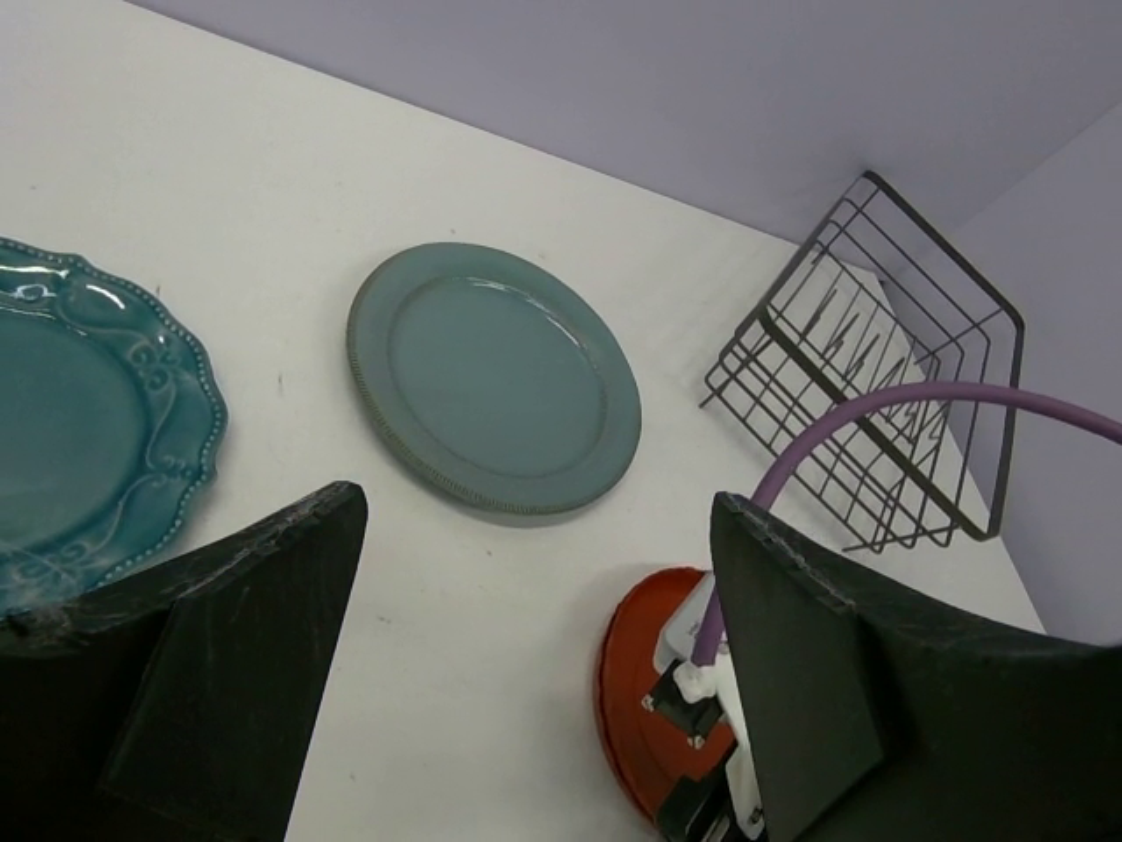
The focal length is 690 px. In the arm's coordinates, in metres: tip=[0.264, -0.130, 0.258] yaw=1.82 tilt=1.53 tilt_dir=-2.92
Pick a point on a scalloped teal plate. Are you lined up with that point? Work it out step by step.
Scalloped teal plate: at (111, 399)
Going straight down, the gripper lands at: (288, 730)
Offset right in the picture: about -0.123 m
Offset up in the picture: about 0.141 m
Picture right, in the arm's axes = (cos(yaw), sin(yaw)) = (cos(1.82), sin(1.82)) = (-0.247, 0.969)
Picture up, in the arm's axes = (-sin(yaw), cos(yaw)) = (-0.969, -0.247)
Move = offset right * picture right + offset up * picture up = -0.123 * (-0.247, 0.969) + 0.141 * (-0.969, -0.247) = (-0.106, -0.154) m
Target = tip + move = (0.264, -0.130) + (-0.106, -0.154) = (0.158, -0.284) m
Length of the move = sqrt((-0.106)^2 + (-0.154)^2) = 0.187 m
Lined up (within 0.02 m)? 0.187 >= 0.02, so no
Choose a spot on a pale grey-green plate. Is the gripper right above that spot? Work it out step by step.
Pale grey-green plate: at (497, 381)
Going straight down, the gripper lands at: (288, 730)
Offset right in the picture: about 0.083 m
Offset up in the picture: about 0.235 m
Picture right, in the arm's axes = (cos(yaw), sin(yaw)) = (cos(1.82), sin(1.82)) = (-0.247, 0.969)
Picture up, in the arm's axes = (-sin(yaw), cos(yaw)) = (-0.969, -0.247)
Move = offset right * picture right + offset up * picture up = 0.083 * (-0.247, 0.969) + 0.235 * (-0.969, -0.247) = (-0.248, 0.022) m
Target = tip + move = (0.264, -0.130) + (-0.248, 0.022) = (0.016, -0.108) m
Length of the move = sqrt((-0.248)^2 + 0.022^2) = 0.249 m
Lined up (within 0.02 m)? 0.249 >= 0.02, so no
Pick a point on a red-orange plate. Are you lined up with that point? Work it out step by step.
Red-orange plate: at (649, 753)
Going straight down, the gripper lands at: (288, 730)
Offset right in the picture: about 0.202 m
Offset up in the picture: about 0.010 m, ignoring height (the point only appears below the landing spot because of the viewpoint)
Picture right, in the arm's axes = (cos(yaw), sin(yaw)) = (cos(1.82), sin(1.82)) = (-0.247, 0.969)
Picture up, in the arm's axes = (-sin(yaw), cos(yaw)) = (-0.969, -0.247)
Move = offset right * picture right + offset up * picture up = 0.202 * (-0.247, 0.969) + 0.010 * (-0.969, -0.247) = (-0.060, 0.193) m
Target = tip + move = (0.264, -0.130) + (-0.060, 0.193) = (0.204, 0.063) m
Length of the move = sqrt((-0.060)^2 + 0.193^2) = 0.202 m
Lined up (within 0.02 m)? 0.202 >= 0.02, so no
